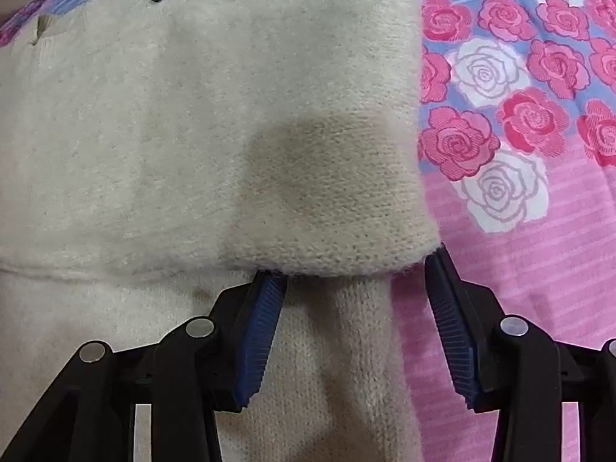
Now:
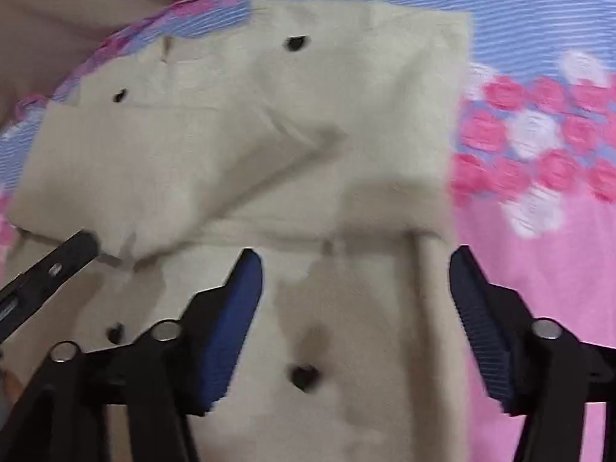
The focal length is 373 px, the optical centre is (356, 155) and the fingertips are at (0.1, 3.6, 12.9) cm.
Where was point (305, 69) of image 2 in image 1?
[173, 20]
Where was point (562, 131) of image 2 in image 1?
[532, 65]
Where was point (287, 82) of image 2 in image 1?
[152, 39]
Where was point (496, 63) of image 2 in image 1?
out of view
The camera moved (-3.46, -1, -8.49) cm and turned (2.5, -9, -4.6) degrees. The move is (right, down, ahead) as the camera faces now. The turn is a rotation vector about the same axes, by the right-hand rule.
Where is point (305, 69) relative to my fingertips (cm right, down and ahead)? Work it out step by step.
Same point in image 1: (173, 20)
Lens distortion: too large to triangulate
Depth ~ 30.1 cm
Right of the camera ~ -4.2 cm
Down from the camera ~ -7.1 cm
From the fingertips = (right, down, depth) - fingertips = (-4.2, -7.1, 30.1) - (0.1, 3.6, 12.9) = (-4.3, -10.7, 17.2) cm
Would closing now pinch that exact spot? no
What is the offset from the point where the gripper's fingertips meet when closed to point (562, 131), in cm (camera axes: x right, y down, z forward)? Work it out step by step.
Same point in image 1: (532, 65)
Lens distortion: too large to triangulate
Depth ~ 21.5 cm
Right of the camera ~ 13.4 cm
Down from the camera ~ -1.6 cm
From the fingertips = (right, down, depth) - fingertips = (13.4, -1.6, 21.5) - (0.1, 3.6, 12.9) = (13.3, -5.2, 8.6) cm
Would closing now pinch that exact spot? no
